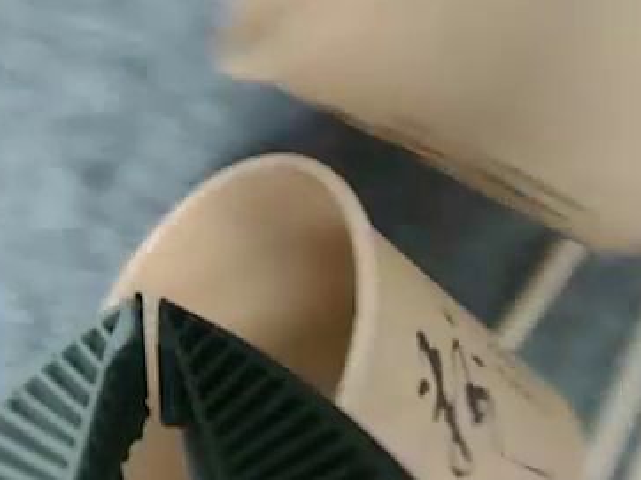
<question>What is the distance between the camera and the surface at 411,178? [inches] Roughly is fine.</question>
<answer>8</answer>
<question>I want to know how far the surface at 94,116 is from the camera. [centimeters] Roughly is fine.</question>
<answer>18</answer>
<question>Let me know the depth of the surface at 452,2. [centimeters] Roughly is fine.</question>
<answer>12</answer>
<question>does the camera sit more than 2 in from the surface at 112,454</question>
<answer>Yes.</answer>
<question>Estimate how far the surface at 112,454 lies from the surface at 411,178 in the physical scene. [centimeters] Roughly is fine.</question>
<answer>11</answer>
